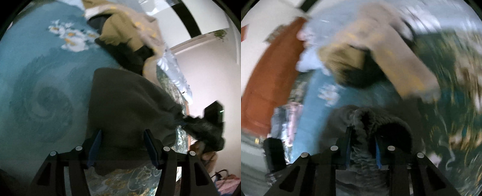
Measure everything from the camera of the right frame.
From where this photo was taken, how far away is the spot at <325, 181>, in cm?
That's 3.9cm.
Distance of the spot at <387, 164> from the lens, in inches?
2.3in.
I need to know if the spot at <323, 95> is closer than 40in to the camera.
yes
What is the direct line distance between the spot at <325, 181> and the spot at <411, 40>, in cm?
Best guess: 35.6cm.
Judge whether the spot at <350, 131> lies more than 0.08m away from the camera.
yes
